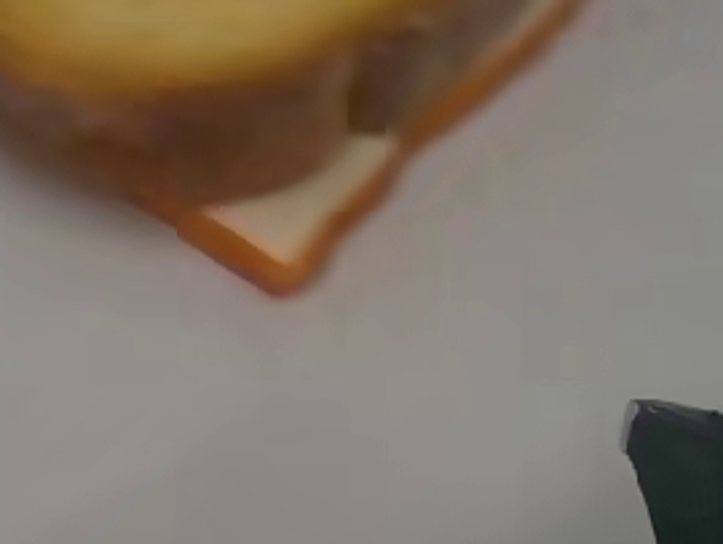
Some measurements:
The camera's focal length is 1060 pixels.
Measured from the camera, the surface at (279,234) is 17.0 cm away.
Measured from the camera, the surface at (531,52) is 21.1 cm away.
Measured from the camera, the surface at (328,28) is 17.6 cm away.
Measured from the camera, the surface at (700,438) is 9.5 cm away.
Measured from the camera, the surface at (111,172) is 17.1 cm away.
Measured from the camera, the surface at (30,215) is 18.6 cm away.
